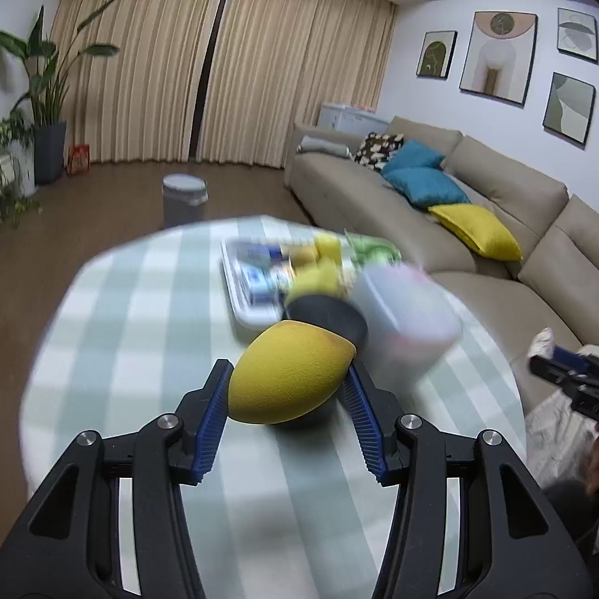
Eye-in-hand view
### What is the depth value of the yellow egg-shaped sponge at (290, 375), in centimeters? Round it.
10

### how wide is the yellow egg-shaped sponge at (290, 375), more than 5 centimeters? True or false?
False.

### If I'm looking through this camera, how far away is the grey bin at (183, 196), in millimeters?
1150

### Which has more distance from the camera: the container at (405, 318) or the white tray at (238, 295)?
white tray

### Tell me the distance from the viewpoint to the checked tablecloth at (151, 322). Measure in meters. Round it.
0.31

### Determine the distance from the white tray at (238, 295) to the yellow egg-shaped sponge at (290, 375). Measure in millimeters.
252

